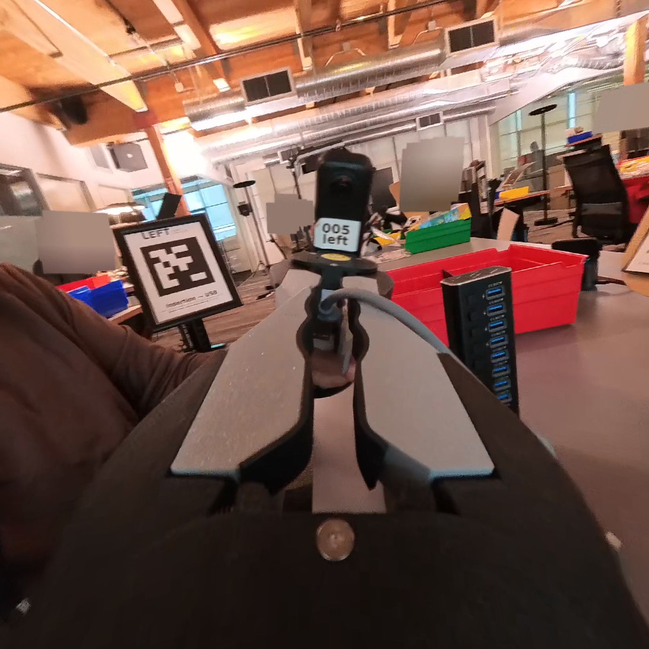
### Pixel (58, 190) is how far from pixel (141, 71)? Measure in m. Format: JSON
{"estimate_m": 1.94}

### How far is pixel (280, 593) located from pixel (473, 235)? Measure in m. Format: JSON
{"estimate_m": 2.55}

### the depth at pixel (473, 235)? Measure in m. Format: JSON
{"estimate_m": 2.25}

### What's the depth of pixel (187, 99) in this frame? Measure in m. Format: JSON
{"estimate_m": 4.44}

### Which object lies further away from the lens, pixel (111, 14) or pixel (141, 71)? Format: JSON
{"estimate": "pixel (141, 71)"}

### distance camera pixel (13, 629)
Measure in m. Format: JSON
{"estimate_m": 0.22}

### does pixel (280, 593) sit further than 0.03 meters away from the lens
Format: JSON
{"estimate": true}

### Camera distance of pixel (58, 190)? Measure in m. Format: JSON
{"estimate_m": 4.43}

